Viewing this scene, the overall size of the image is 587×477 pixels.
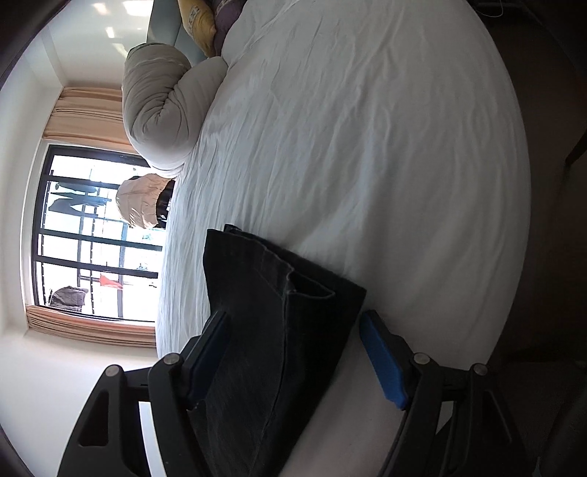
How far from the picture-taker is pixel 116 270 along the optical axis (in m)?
1.900

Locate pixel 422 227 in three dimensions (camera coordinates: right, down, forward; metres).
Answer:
(0.057, -0.011, 0.087)

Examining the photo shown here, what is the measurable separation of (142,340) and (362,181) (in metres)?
2.571

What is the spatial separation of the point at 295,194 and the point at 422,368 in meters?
0.137

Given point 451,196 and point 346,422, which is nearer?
point 451,196

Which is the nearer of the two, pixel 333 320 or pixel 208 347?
pixel 208 347

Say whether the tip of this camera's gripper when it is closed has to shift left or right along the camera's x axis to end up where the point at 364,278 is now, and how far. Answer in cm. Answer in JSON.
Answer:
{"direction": "right", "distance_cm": 3.4}

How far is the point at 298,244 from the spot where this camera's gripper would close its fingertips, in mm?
48

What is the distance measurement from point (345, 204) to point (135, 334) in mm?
2538

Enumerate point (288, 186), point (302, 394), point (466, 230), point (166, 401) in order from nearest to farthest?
point (166, 401)
point (466, 230)
point (302, 394)
point (288, 186)

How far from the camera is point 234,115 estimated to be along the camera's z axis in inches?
13.66

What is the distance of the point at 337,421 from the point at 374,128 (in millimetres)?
178

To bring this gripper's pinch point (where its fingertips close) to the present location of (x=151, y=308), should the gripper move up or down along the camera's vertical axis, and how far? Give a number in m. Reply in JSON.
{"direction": "down", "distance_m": 0.735}

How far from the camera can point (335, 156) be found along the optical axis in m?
0.134

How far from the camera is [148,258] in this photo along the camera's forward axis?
2.293 metres

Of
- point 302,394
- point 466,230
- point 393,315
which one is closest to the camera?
point 466,230

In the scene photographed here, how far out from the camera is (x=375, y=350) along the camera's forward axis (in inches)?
3.43

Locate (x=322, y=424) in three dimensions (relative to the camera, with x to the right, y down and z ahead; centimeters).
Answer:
(1.9, 11.1, 11.5)

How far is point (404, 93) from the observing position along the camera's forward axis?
95mm

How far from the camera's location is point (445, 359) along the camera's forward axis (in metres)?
0.068

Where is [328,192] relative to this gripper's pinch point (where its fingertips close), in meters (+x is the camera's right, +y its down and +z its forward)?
(0.021, -0.075, 0.006)

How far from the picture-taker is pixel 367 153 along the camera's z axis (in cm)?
11.5

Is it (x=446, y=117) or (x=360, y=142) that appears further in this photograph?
(x=360, y=142)

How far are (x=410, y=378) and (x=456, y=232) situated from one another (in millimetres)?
59

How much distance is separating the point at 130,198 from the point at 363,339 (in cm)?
216.7

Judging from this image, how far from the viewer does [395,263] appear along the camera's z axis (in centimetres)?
9.6

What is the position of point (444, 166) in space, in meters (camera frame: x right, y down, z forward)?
(0.068, -0.039, 0.078)
